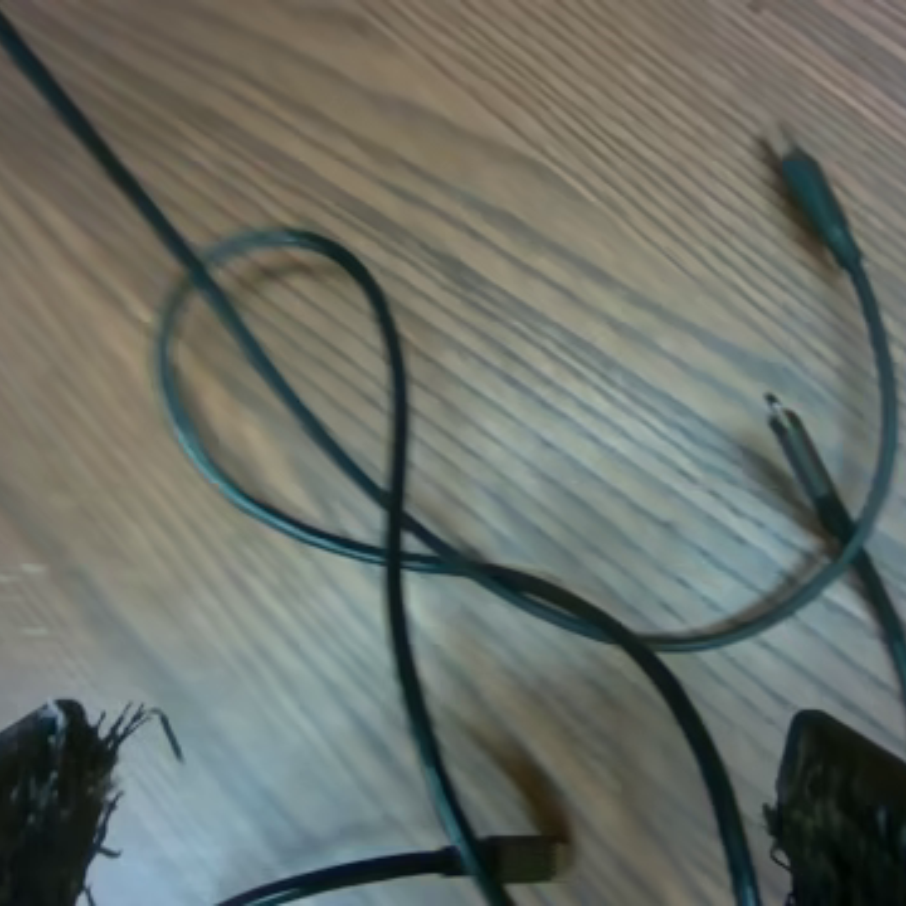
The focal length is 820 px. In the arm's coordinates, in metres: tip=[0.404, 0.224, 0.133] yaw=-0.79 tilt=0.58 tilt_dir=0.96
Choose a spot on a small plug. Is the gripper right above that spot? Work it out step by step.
Small plug: pixel (804, 177)
Where the gripper would land: (514, 640)
Gap right in the picture ≈ 0.086 m
Gap up in the picture ≈ 0.134 m
Picture right, in the arm's axes = (cos(yaw), sin(yaw)) = (cos(-0.79), sin(-0.79)) = (0.704, -0.710)
Picture up, in the arm's axes = (-sin(yaw), cos(yaw)) = (0.710, 0.704)
Move = gap right · picture right + gap up · picture up = 0.086 · (0.704, -0.710) + 0.134 · (0.710, 0.704) = (0.156, 0.033) m
New position = tip + move = (0.404, 0.224) + (0.156, 0.033) = (0.560, 0.257) m
Distance to move = √(0.156² + 0.033²) = 0.159 m
Lined up (within 0.02 m)? 0.159 ≥ 0.02, so no
